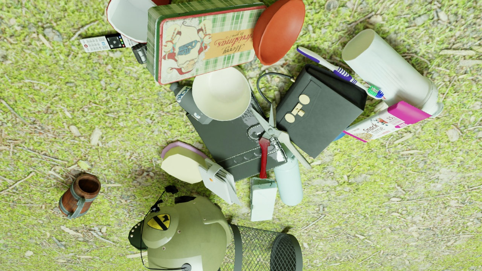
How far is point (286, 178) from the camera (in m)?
0.869
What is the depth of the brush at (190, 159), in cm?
90.3
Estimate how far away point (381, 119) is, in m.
0.717
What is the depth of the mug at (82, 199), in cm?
92.7
